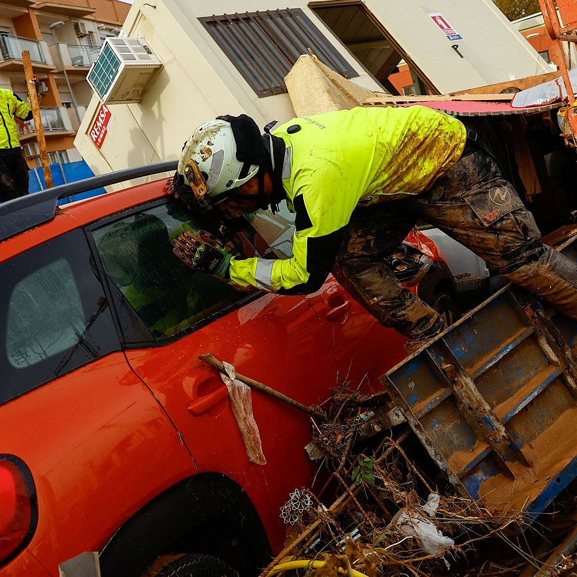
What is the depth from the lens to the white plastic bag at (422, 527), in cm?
259.0
